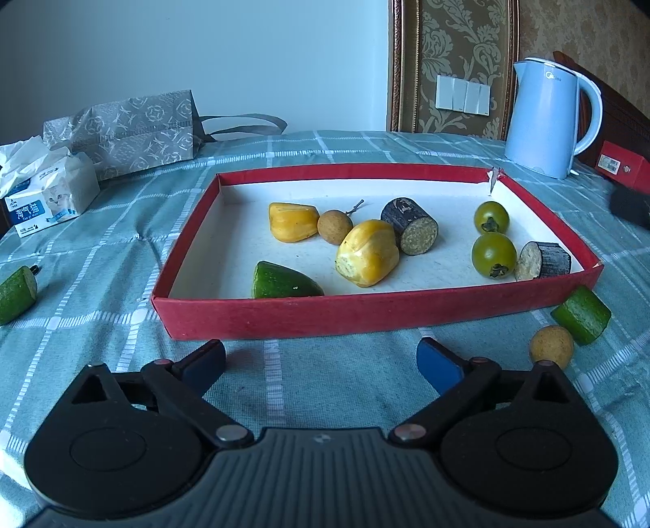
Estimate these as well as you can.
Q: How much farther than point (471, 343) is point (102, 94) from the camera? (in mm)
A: Estimated 358 millimetres.
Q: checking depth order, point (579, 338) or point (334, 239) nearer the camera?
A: The closer one is point (579, 338).
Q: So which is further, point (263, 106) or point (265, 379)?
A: I think point (263, 106).
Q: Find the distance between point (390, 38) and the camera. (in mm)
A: It's roughly 524 millimetres from the lens.
